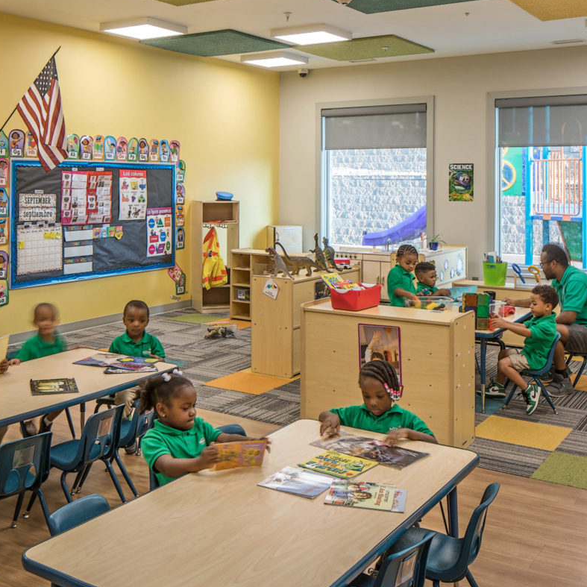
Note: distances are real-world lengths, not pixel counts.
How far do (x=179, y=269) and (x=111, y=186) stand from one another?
1.66 meters

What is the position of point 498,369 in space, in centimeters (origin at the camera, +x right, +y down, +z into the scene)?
(168, 62, 624)

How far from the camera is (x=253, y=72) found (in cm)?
1112

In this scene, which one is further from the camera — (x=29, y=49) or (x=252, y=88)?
(x=252, y=88)

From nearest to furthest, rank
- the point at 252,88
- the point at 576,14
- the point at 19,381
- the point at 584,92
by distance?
the point at 19,381 → the point at 576,14 → the point at 584,92 → the point at 252,88

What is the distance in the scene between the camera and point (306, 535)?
2262mm

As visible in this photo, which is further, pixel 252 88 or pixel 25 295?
pixel 252 88

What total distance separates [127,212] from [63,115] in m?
1.44

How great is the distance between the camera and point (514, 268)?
27.0ft

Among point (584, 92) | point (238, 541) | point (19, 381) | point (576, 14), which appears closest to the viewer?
point (238, 541)

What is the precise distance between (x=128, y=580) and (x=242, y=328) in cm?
724

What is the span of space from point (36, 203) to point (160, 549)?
6495 mm

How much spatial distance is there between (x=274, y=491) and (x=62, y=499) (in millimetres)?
2101

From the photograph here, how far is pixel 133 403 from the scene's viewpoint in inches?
177

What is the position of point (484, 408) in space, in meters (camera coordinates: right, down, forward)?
(1.50, 0.90, 5.98)

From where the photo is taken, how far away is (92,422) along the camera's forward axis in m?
3.67

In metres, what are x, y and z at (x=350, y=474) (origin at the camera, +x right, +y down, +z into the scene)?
(0.20, 0.65, 2.72)

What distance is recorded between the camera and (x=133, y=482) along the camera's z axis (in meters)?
4.45

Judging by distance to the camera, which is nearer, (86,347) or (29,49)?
(86,347)

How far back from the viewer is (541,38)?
345 inches

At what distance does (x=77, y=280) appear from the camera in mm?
8562

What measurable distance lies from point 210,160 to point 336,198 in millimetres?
2223

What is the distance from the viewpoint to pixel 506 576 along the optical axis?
3.42m
